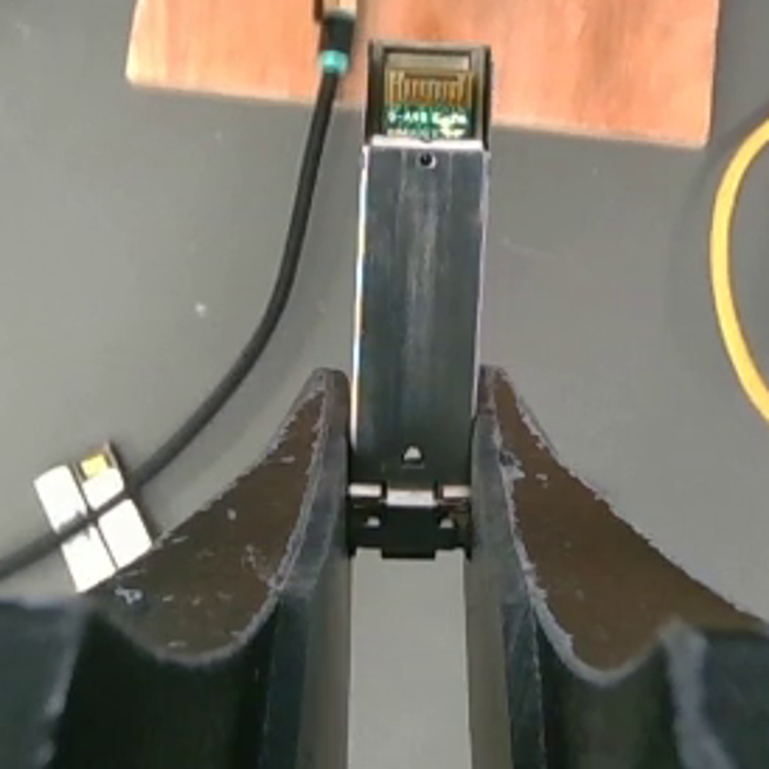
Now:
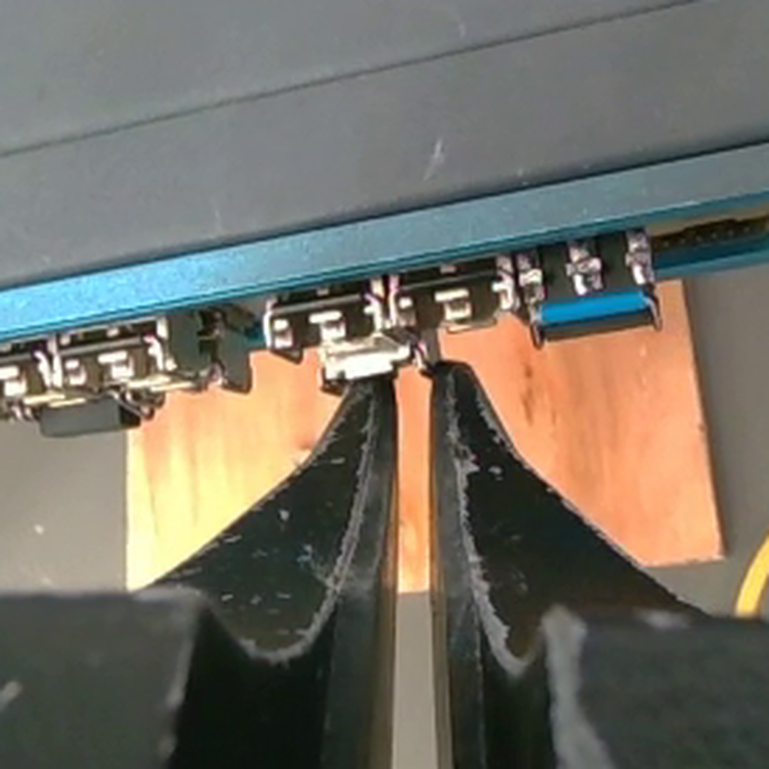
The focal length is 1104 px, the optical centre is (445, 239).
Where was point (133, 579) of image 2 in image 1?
[134, 48]
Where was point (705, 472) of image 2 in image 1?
[711, 70]
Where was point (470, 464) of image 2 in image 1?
on the gripper
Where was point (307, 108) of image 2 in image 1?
out of view
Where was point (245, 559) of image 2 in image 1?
on the gripper
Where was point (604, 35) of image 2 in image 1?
out of view
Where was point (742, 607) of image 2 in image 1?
[715, 185]
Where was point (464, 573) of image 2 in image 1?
on the gripper
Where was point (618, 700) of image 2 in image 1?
on the gripper
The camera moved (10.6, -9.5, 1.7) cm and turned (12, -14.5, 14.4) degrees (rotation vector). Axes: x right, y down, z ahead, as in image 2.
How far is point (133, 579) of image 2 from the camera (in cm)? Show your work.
Match in image 1: (134, 48)
Lens distortion: small
Corrected for the turn = (134, 48) rotated by (-12, 14.5, -14.4) degrees = (414, 328)
Disparity in x = 414 - 133 = 281 px
Pixels from centre = 414 - 445 = -31 px
Depth = (focal length * move right - pixels from centre * move ahead) / disparity = (1104 * 10.6 - (-31) * 1.7) / 281 = (11702.4 - (-52.7)) / 281 = 11755.1 / 281 = 41.8 cm
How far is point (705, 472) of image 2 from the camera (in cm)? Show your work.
Match in image 1: (711, 70)
Lens distortion: small
Corrected for the turn = (711, 70) rotated by (-12, 14.5, -14.4) degrees = (996, 194)
Disparity in x = 996 - 705 = 291 px
Pixels from centre = 996 - 445 = 551 px
Depth = (focal length * move right - pixels from centre * move ahead) / disparity = (1104 * 10.6 - 551 * 1.7) / 291 = (11702.4 - 936.7) / 291 = 10765.7 / 291 = 37.0 cm
